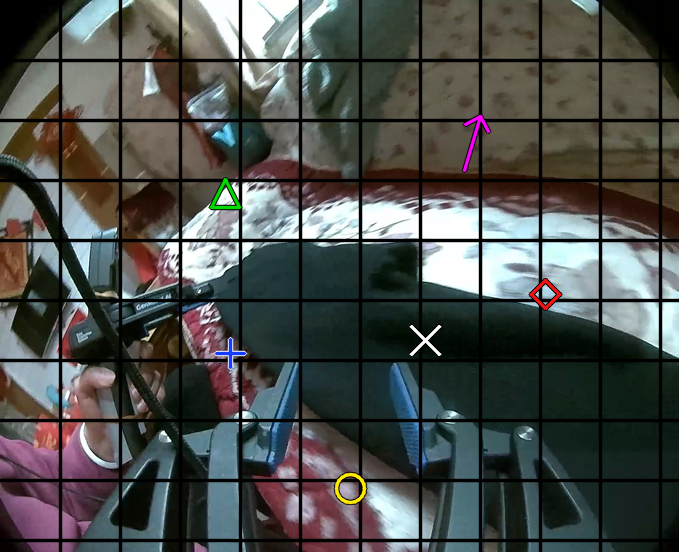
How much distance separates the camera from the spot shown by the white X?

15.7cm.

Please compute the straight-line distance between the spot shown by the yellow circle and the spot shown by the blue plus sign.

23.3cm.

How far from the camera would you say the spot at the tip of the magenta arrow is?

29.0cm.

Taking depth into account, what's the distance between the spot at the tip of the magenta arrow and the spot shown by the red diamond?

32.4cm.

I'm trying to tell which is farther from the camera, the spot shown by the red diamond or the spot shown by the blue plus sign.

The spot shown by the blue plus sign.

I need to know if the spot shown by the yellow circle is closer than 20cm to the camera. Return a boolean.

True

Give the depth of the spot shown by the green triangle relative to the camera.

75.3cm.

